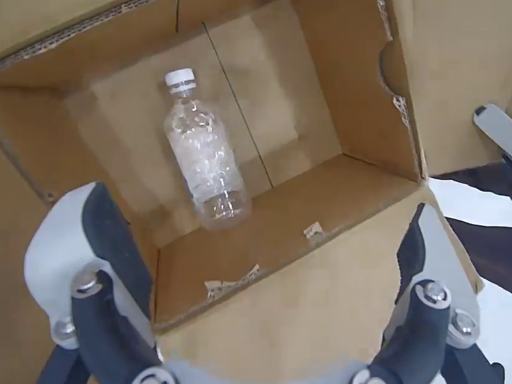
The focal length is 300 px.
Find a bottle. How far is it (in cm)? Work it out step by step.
Pixel: (194, 131)
Edges: (172, 72), (231, 224)
Size in the image = √((231 - 172)² + (224 - 72)²) = 163 px
Real size ≈ 18.0 cm
Distance from the camera = focal length · real size / size in the image = 300 · 18.0 / 163 = 33.1 cm
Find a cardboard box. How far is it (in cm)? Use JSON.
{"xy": [346, 46], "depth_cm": 30.0}
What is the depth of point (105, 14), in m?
0.180
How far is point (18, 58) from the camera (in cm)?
17.2
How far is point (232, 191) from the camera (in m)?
0.349
